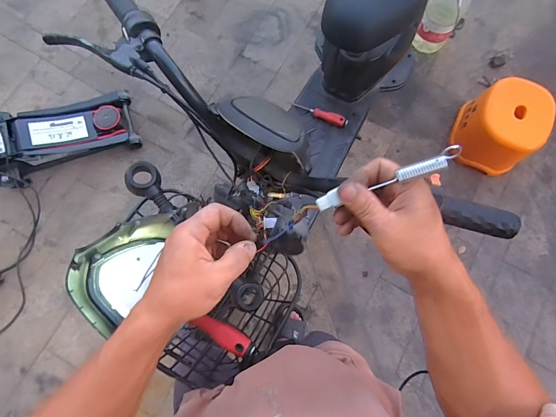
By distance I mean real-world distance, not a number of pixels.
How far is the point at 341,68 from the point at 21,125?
3.917 ft

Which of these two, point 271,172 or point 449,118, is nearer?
point 271,172

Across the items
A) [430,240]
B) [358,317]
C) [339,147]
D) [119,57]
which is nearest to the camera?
[430,240]

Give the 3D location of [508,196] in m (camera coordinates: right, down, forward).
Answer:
(0.883, -0.046, 1.265)

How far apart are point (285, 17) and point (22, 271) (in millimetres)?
1466

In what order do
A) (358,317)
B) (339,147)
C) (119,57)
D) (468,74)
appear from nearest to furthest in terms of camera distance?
(119,57)
(339,147)
(358,317)
(468,74)

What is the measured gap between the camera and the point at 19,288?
3.991ft

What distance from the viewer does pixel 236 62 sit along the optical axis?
1.459m

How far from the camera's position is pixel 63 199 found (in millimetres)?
1283

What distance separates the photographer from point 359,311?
3.978 ft

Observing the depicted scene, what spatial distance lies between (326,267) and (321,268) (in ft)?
0.067

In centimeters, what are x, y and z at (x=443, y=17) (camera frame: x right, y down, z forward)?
(62.1, -71.5, 123.7)

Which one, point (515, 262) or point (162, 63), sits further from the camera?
point (515, 262)

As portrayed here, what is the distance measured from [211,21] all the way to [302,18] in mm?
403

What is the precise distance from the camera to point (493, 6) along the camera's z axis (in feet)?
4.606

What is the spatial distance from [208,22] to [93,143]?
730 mm

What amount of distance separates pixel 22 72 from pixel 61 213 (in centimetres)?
67.4

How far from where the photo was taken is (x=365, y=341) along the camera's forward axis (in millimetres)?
1197

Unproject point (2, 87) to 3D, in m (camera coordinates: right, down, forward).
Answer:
(-1.176, -0.517, 1.411)

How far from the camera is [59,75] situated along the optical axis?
142.4cm

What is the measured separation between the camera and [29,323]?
1182 millimetres

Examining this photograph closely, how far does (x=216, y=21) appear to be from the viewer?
4.821 feet

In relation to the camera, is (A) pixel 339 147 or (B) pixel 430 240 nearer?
(B) pixel 430 240
